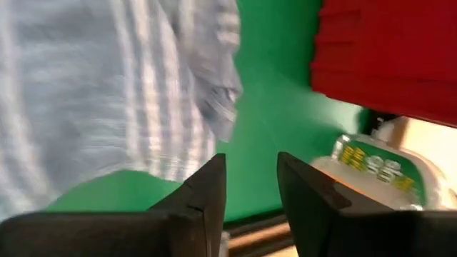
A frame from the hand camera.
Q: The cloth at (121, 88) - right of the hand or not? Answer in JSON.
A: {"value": false}
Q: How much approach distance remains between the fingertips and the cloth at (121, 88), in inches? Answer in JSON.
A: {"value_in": 4.6}
